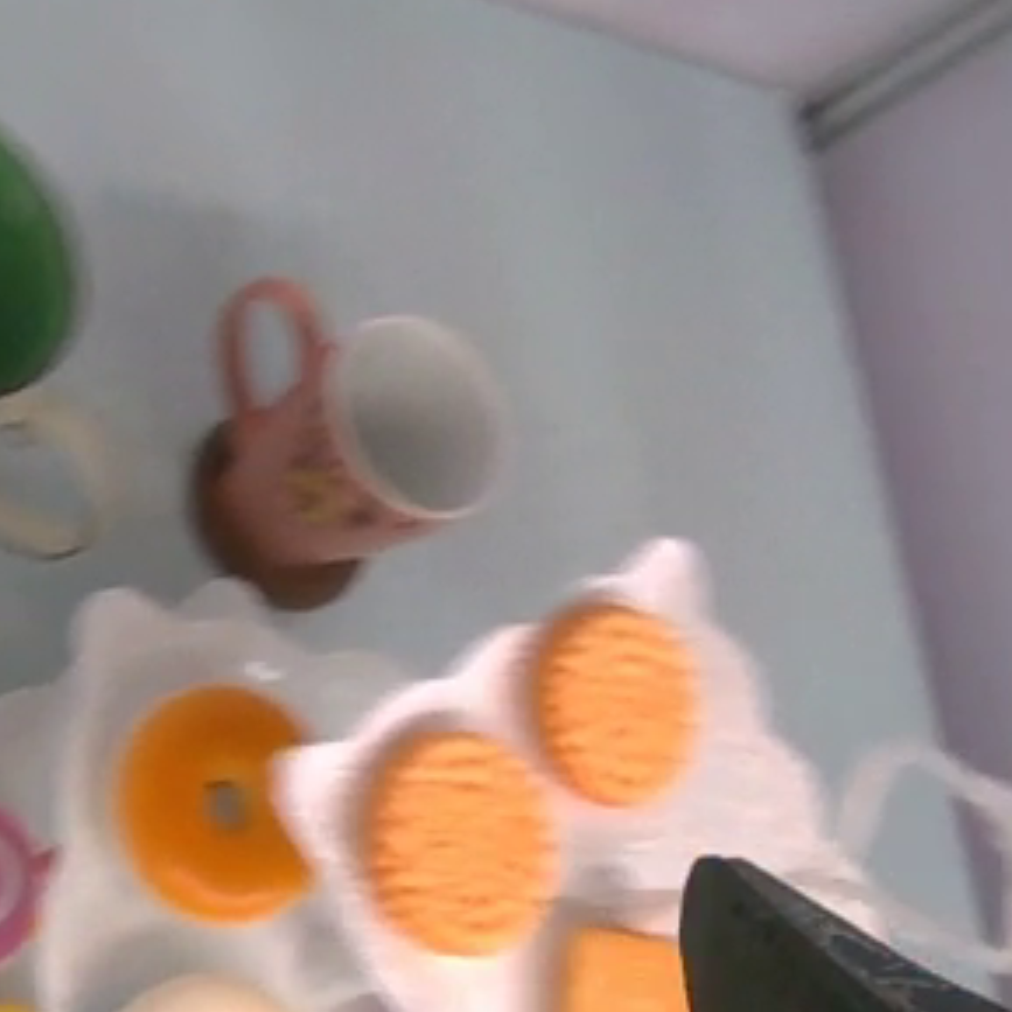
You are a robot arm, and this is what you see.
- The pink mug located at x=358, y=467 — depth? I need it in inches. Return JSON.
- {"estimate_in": 21.2}
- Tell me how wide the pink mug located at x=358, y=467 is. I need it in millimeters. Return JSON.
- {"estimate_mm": 111}
